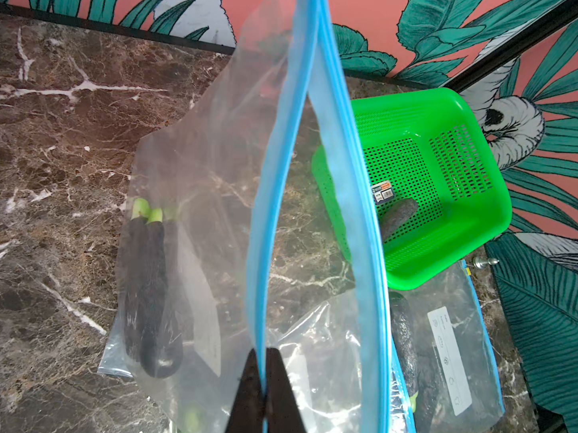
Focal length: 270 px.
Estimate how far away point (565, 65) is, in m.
0.536
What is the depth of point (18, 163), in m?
0.308
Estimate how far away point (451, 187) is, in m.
0.566
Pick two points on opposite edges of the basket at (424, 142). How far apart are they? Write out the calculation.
Actual size ≈ 28.7 cm
Edges: (418, 91), (453, 262)
Size in the image = √((453 - 418)² + (262 - 91)²) = 175 px
